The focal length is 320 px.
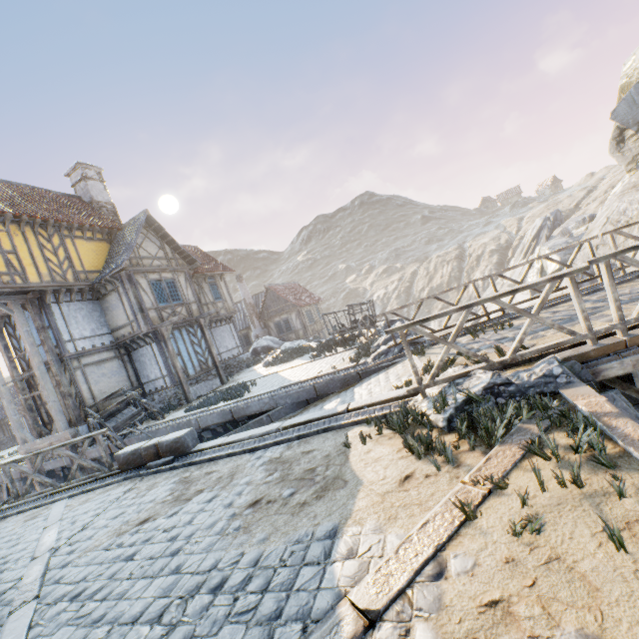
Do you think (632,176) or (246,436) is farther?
(632,176)

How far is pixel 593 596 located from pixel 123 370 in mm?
18084

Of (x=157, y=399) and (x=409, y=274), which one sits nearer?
(x=157, y=399)

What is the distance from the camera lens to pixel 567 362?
4.46m

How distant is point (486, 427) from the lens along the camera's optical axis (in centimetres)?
359

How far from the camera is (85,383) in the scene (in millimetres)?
14078

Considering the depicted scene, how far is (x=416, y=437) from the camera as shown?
378cm

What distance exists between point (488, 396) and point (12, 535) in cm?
900

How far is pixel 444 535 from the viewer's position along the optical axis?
2504 millimetres

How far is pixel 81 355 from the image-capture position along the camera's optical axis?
46.8ft

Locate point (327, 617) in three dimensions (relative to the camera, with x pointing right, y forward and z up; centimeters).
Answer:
(6, 219, -204)

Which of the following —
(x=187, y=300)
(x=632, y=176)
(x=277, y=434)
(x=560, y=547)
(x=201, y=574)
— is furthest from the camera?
(x=632, y=176)

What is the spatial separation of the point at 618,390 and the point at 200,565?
561 centimetres

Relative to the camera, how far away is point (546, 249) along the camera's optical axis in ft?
100

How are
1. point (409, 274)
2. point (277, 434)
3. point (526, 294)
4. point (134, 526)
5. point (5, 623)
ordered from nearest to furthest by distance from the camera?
point (5, 623) < point (134, 526) < point (277, 434) < point (526, 294) < point (409, 274)

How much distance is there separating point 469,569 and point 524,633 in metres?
0.47

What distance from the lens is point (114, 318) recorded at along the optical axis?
51.6 ft

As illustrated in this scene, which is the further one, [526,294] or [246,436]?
[526,294]

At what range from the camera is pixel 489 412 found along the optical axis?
12.3ft

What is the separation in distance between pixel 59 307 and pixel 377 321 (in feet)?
47.7

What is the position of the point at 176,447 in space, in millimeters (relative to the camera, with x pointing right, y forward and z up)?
(-3122, 6961, -2795)

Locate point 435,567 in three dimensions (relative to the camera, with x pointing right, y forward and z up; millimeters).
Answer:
(842, 2312, -1796)

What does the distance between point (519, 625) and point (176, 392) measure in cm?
1613
